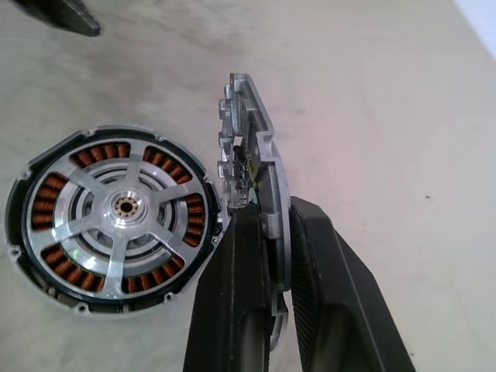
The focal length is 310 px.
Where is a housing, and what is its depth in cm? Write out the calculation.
Pixel: (117, 228)
Opposite edges: (36, 157), (189, 280)
Span in pixels = sqrt((189 - 36)^2 + (280 - 157)^2) = 196 px
Real span: about 9.8 cm
Depth = focal length * real span / span in pixels = 310 * 9.8 / 196 = 15.5 cm
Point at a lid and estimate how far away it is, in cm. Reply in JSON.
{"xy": [252, 166], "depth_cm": 9.8}
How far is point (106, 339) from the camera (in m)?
0.146
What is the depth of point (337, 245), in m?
0.069
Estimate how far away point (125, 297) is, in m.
0.143
